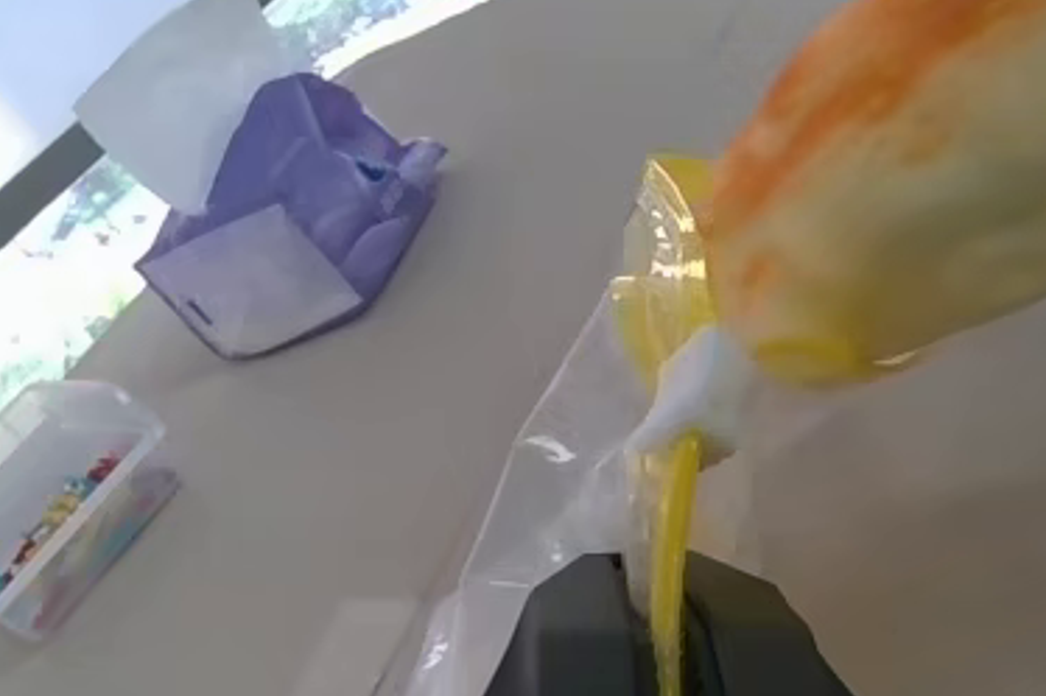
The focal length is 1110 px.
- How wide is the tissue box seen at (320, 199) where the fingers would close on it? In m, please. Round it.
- about 0.08 m
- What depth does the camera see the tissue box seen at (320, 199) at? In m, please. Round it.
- about 0.44 m
